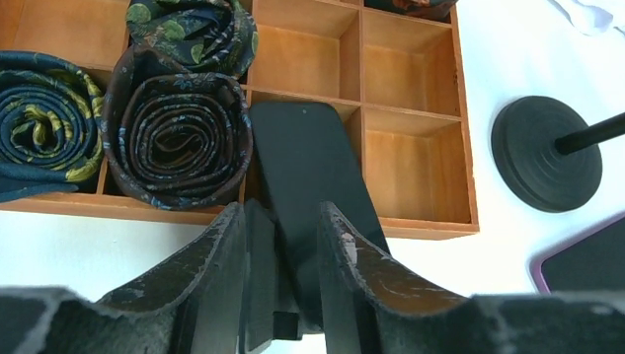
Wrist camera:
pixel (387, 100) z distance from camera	372 mm
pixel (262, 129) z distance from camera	269 mm
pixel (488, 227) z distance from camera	376 mm
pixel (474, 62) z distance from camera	419 mm
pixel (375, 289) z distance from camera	77 mm
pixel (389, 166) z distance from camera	356 mm
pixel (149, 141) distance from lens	267 mm
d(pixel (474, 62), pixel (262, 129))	255 mm
